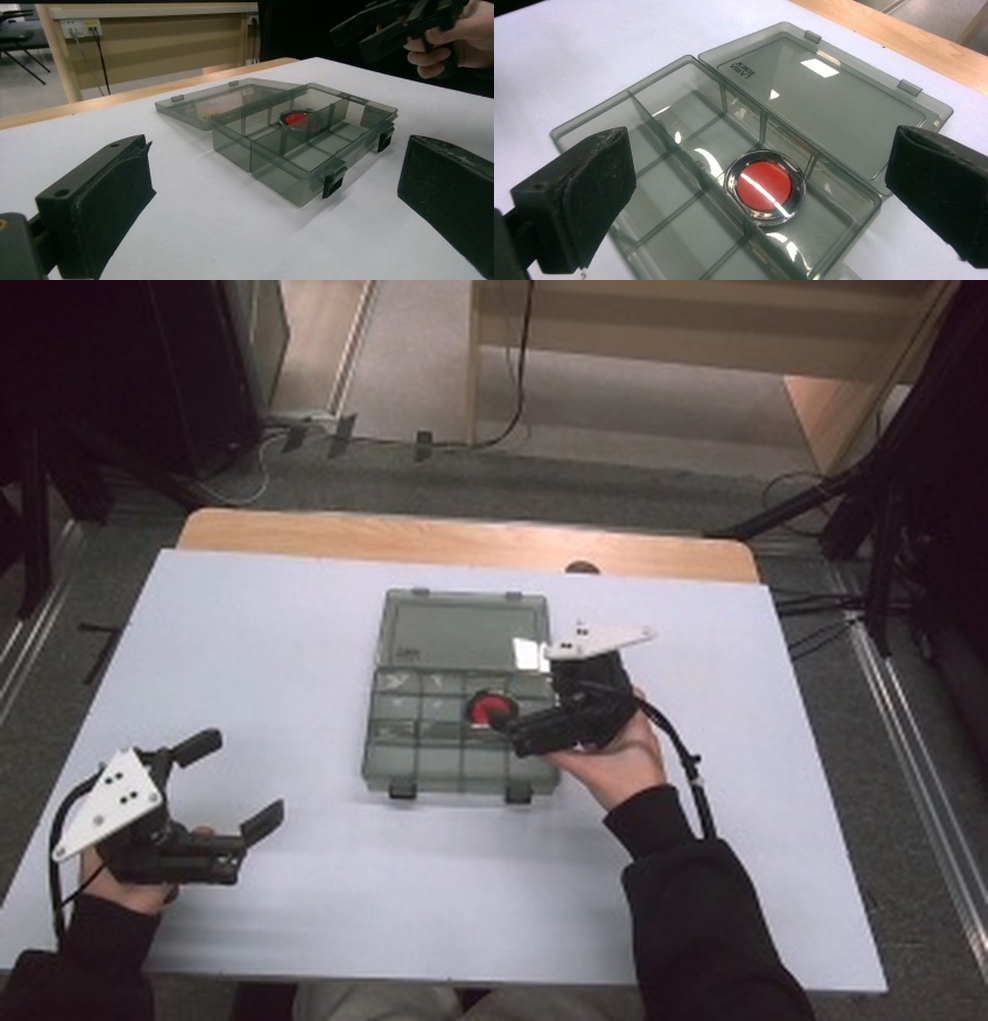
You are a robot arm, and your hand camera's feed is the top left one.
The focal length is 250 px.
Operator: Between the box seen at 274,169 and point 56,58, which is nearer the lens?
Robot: The box seen at 274,169
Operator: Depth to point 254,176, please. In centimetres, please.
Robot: 25.8 cm
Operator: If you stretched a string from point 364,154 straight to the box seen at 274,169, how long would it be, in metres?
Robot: 0.125 m
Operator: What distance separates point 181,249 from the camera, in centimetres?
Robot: 18.7 cm
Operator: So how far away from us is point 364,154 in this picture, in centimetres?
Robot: 29.1 cm
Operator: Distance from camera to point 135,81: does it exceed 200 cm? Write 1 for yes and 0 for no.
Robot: 0
